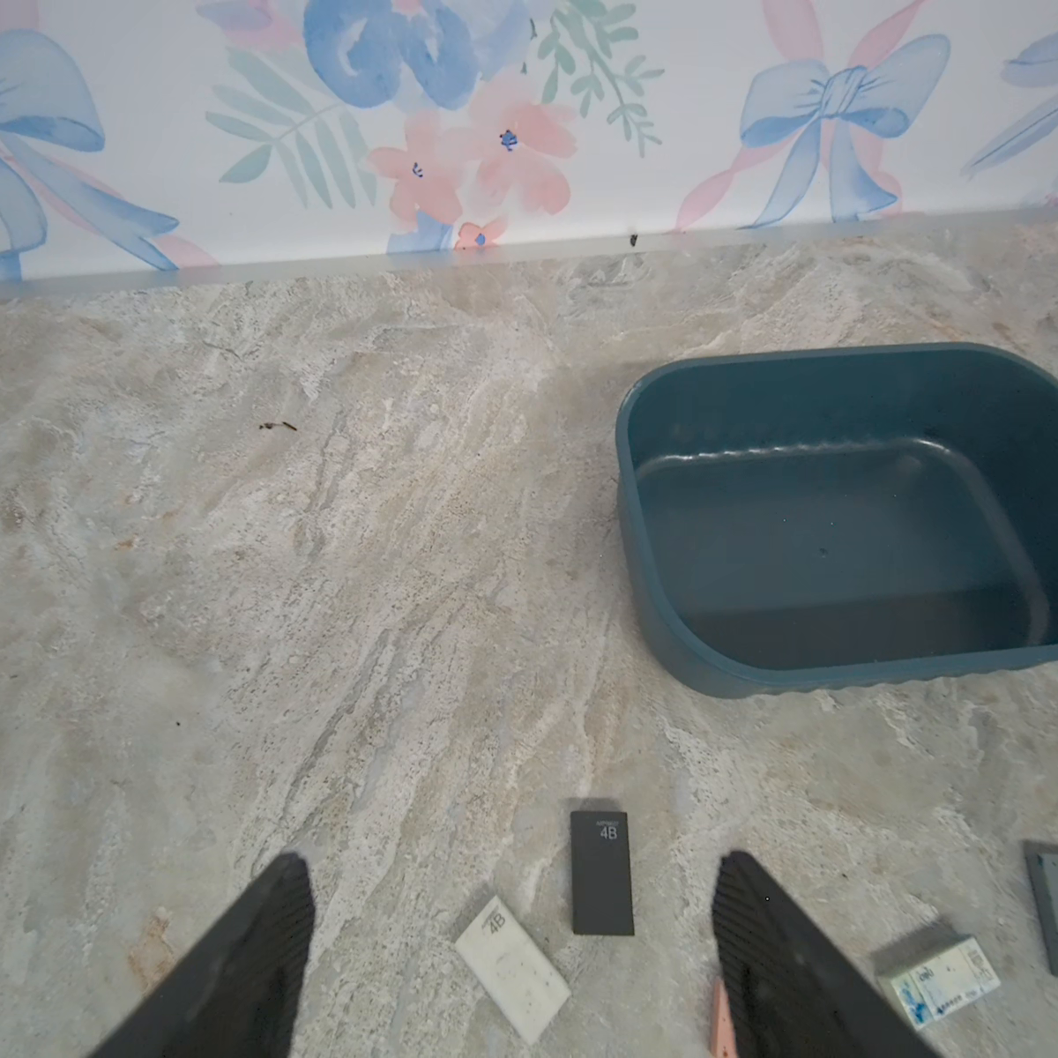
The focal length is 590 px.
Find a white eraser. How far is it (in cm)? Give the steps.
Pixel: (512, 963)
Endpoints: (486, 991), (539, 950)
Size in the image = √((539 − 486)² + (991 − 950)²) = 67 px
Real size ≈ 2.5 cm
Distance = focal length × real size / size in the image = 590 × 2.5 / 67 = 22.0 cm
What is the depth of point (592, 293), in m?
0.428
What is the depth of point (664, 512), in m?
0.339
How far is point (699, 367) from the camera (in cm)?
30.8
